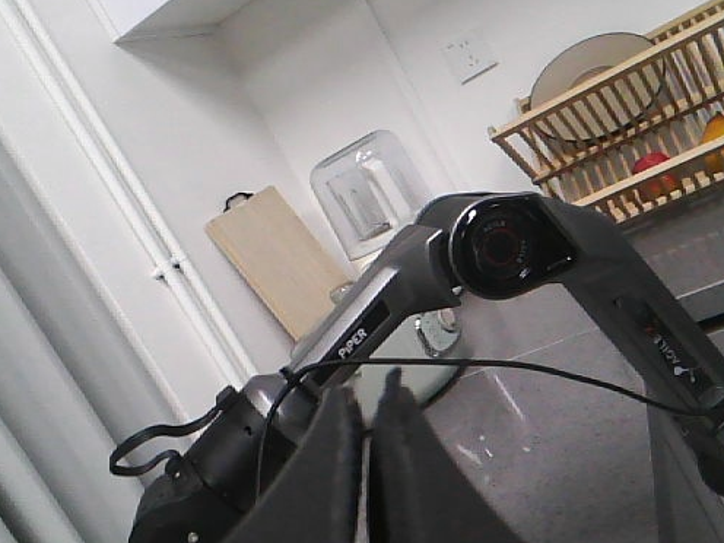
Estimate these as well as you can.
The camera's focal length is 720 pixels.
> What depth does the camera see pixel <41, 215> at? Roughly is fine. Answer in a sentence.
Pixel <41, 215> lies at roughly 1.00 meters from the camera.
> How far is pixel <641, 502> to pixel <234, 269>? Roughly is fine. Answer in a sentence.
The distance from pixel <641, 502> to pixel <234, 269> is 0.84 meters.
> closer to camera: pixel <97, 521> or pixel <137, 329>? Answer in a sentence.
Of the two, pixel <97, 521> and pixel <137, 329>, the one nearest the camera is pixel <97, 521>.
> Less than 0.58 meters from the camera: is that where pixel <548, 67> is? (Y/N)
N
> In this picture, how far from the camera is pixel <234, 269>? Roughly is fine. Answer in a sentence.
Seen from the camera, pixel <234, 269> lies at a depth of 1.29 meters.
> Along the viewing direction, how far away is pixel <641, 502>? Roughly is fine. Answer in a sentence.
Looking through the camera, pixel <641, 502> is about 0.61 meters away.
> Quick one: depth of pixel <599, 113>? Roughly is fine. Answer in a sentence.
The distance from the camera to pixel <599, 113> is 1.20 meters.
